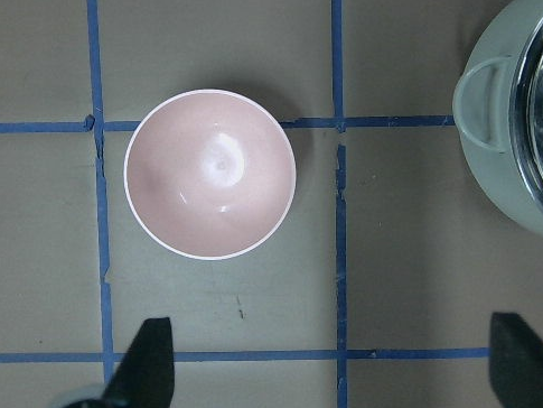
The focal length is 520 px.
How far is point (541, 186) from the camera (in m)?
0.382
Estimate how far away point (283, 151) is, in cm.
47.1
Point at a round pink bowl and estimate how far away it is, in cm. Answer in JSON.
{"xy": [211, 174], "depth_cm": 51.2}
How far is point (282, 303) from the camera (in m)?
0.528
